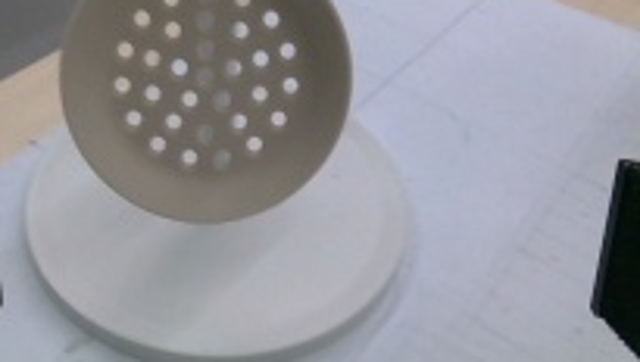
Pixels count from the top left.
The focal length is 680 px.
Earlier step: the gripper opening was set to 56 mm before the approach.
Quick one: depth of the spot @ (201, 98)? about 24 cm
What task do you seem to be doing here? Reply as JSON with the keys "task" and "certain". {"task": "handling a round piece with holes above a white disc", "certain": false}
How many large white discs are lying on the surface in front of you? Just one
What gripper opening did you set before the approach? The gripper opening was set to 56 mm.
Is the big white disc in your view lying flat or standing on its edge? Lying flat
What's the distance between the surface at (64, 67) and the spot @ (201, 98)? about 5 cm
